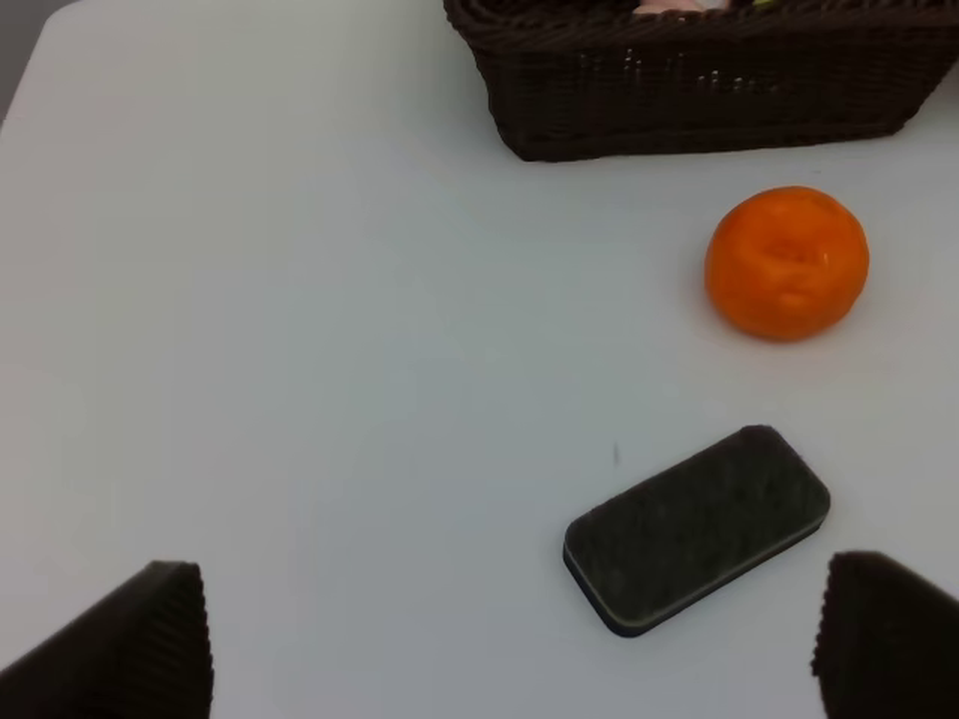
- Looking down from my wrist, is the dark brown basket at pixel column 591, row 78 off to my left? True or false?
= false
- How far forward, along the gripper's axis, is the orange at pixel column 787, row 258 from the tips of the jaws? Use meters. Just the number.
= 0.30
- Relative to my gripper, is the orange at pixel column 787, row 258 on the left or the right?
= right
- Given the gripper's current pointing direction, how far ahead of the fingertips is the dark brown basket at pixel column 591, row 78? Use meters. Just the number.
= 0.38
